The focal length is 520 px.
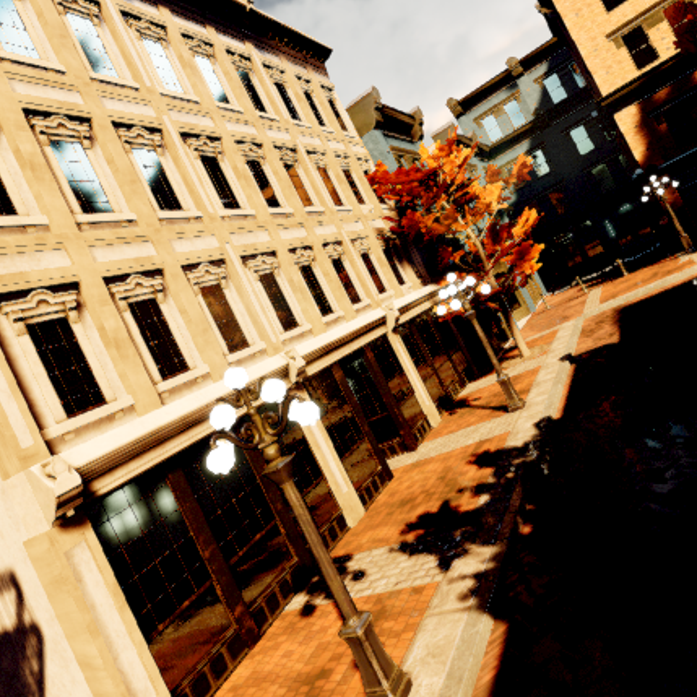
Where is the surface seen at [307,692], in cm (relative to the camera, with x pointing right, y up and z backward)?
(-44, -395, -650)

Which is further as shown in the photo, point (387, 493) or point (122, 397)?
point (387, 493)

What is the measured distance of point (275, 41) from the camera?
16.1 m

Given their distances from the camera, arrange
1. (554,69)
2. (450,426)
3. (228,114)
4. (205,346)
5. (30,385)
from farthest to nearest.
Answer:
(554,69) > (450,426) > (228,114) > (205,346) > (30,385)

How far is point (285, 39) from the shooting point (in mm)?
16363

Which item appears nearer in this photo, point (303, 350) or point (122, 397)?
point (122, 397)

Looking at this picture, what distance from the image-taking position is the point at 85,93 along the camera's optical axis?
9.21 m

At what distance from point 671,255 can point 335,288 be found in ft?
63.4

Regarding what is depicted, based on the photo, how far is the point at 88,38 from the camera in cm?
1005

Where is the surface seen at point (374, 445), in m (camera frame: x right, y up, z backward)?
(0.65, -2.20, -12.34)

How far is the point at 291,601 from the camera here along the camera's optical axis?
29.4 feet

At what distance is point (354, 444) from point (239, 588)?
418 cm

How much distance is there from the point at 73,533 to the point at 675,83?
88.2 ft

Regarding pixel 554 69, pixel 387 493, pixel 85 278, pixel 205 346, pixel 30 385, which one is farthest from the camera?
pixel 554 69

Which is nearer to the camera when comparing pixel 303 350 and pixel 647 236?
pixel 303 350

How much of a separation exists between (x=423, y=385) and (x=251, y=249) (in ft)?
22.0

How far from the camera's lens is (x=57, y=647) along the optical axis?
722 centimetres

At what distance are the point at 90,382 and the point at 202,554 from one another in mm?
2985

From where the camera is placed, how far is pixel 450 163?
634 inches

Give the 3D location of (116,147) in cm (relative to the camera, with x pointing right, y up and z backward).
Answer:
(-418, 369, -934)

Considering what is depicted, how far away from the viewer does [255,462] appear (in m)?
9.44

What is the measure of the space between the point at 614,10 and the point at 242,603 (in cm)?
2691

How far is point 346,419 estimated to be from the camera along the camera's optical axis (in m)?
12.0
